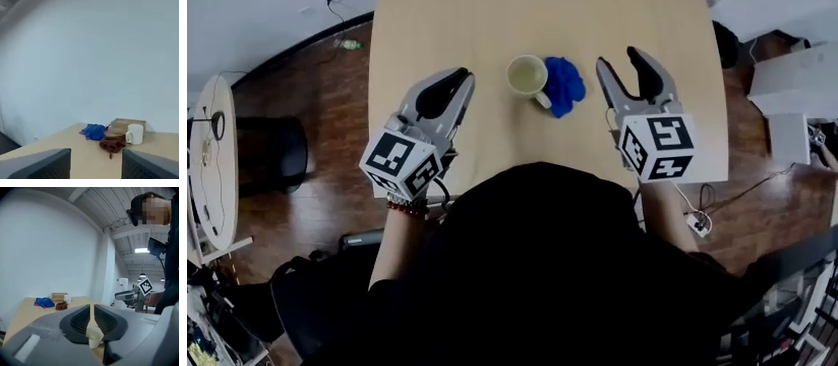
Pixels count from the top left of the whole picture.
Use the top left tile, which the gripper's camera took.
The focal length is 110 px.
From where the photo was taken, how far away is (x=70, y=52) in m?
1.041

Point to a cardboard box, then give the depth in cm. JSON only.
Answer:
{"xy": [124, 127], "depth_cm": 68.9}

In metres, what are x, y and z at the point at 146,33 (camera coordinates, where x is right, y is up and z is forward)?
(0.393, 0.393, 0.691)

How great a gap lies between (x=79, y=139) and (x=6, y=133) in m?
2.486

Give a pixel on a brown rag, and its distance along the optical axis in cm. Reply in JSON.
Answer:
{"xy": [112, 145], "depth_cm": 50.3}

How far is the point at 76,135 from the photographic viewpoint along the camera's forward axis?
734 millimetres

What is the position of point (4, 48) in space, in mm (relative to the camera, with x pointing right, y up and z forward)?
(-1763, 865, 1966)

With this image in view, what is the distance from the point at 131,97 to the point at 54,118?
0.884 metres

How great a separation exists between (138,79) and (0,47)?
112.54 inches

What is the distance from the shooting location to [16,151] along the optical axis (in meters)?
0.492

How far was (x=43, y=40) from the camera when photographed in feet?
4.097

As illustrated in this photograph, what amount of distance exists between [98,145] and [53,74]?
2.925 feet

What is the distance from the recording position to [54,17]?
113.2 centimetres

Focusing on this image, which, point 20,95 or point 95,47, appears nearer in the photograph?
point 95,47

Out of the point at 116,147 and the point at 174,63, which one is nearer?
the point at 116,147

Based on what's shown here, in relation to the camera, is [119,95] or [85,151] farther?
[119,95]

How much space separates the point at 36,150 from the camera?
523 mm

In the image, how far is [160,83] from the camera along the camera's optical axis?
0.671 m

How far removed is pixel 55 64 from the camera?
1157mm
